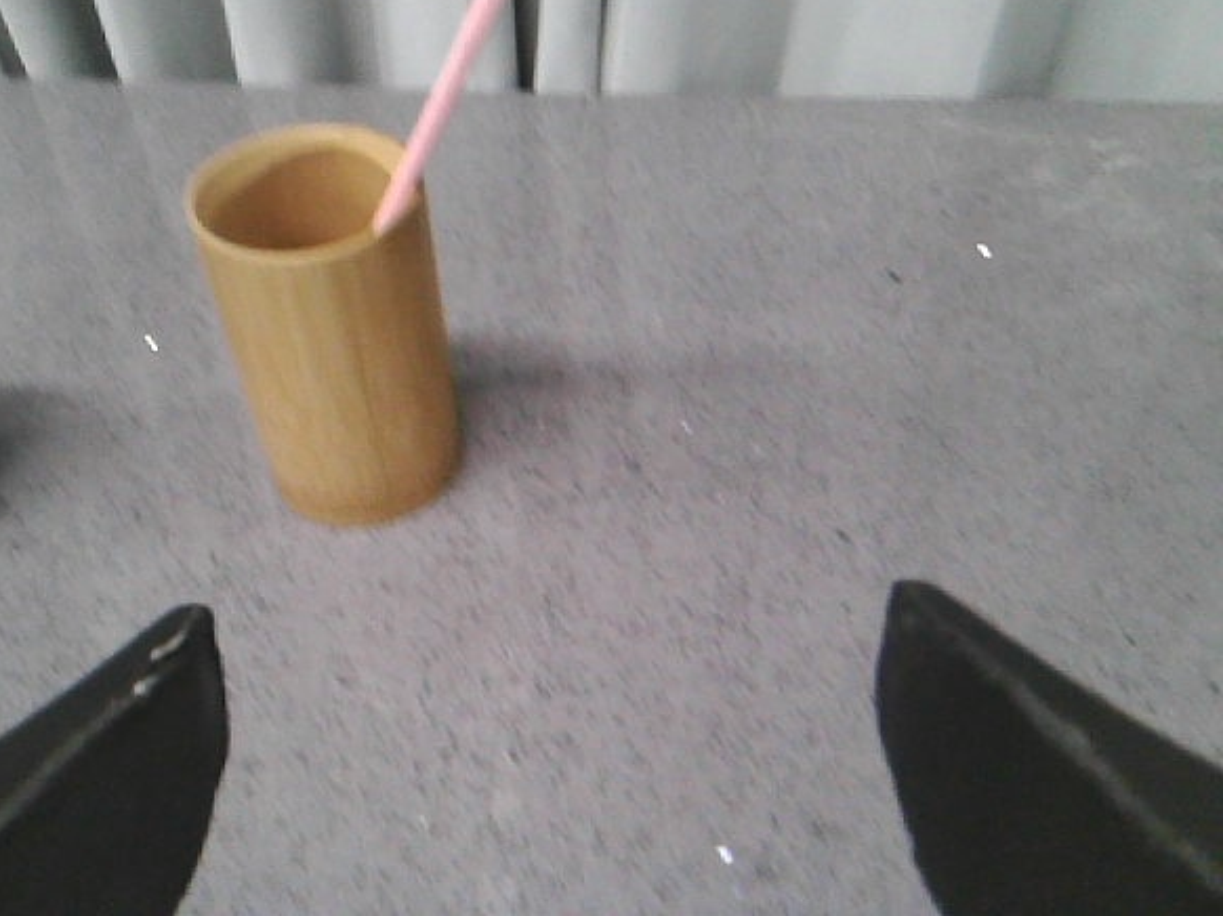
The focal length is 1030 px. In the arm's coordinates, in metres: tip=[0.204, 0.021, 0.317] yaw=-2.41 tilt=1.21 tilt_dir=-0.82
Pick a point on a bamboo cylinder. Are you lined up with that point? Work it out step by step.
Bamboo cylinder: pixel (328, 305)
Spot straight below the gripper: below the picture
Error right in the picture ≈ -0.078 m
Error up in the picture ≈ 0.196 m
Picture right, in the arm's axes = (cos(yaw), sin(yaw)) = (cos(-2.41), sin(-2.41)) = (-0.744, -0.668)
Picture up, in the arm's axes = (-sin(yaw), cos(yaw)) = (0.668, -0.744)
Move = error right * picture right + error up * picture up = -0.078 * (-0.744, -0.668) + 0.196 * (0.668, -0.744) = (0.189, -0.094) m
Target = tip + move = (0.204, 0.021) + (0.189, -0.094) = (0.393, -0.073) m
Distance to move = sqrt(0.189^2 + (-0.094)^2) = 0.211 m
Lined up (within 0.02 m)? 0.211 >= 0.02, so no
